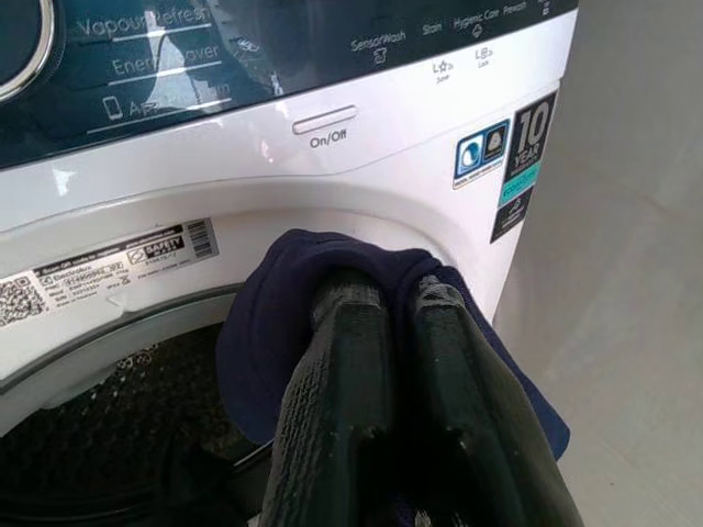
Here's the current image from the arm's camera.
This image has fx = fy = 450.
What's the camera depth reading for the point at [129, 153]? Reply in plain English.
Along the camera's viewing axis, the point at [129, 153] is 15.6 centimeters out.
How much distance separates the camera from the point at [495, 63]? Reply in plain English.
The picture puts the point at [495, 63] at a depth of 23.2 centimeters.
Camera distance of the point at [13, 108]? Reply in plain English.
The depth at the point at [13, 108] is 13.1 centimeters.
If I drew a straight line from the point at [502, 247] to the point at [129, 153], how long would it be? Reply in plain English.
From the point at [502, 247] to the point at [129, 153] it is 27.8 centimeters.
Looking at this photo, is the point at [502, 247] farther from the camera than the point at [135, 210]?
yes
